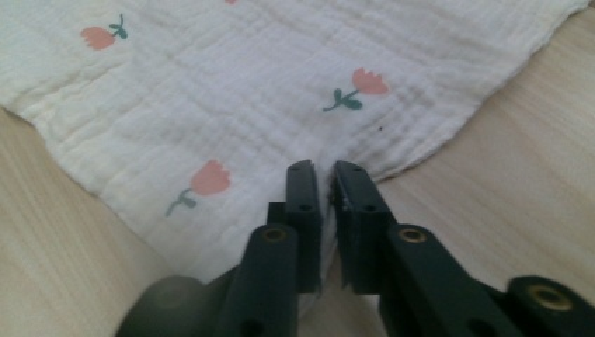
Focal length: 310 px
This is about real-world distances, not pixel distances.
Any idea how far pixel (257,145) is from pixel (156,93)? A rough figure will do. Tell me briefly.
5 cm or so.

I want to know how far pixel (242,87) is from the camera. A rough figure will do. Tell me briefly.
Close to 12 cm.

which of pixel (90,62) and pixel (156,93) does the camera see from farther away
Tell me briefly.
Pixel (90,62), by depth.

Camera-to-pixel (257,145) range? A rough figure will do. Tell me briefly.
About 11 cm from the camera.

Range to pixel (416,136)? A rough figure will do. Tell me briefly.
Somewhere near 12 cm.

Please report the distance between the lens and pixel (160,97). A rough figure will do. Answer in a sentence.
That's 12 cm.

